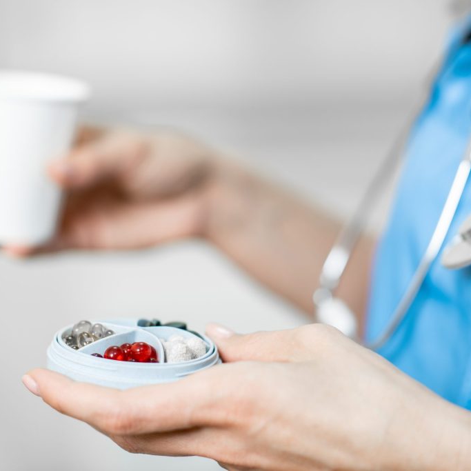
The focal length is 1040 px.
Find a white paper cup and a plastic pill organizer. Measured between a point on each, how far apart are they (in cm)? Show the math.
White paper cup: pixel (12, 150), depth: about 60.2 cm
Plastic pill organizer: pixel (130, 369), depth: about 41.1 cm
Offset in the image plane: about 13.4 cm
Depth offset = 60.2 - 41.1 = 19.1 cm
Straight-line distance = sqrt(offset in the image plane^2 + depth offset^2) = sqrt(13.4^2 + 19.1^2) = 23.3 cm
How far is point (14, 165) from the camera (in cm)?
60.8
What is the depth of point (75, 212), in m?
0.698
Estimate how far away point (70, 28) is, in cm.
87.4
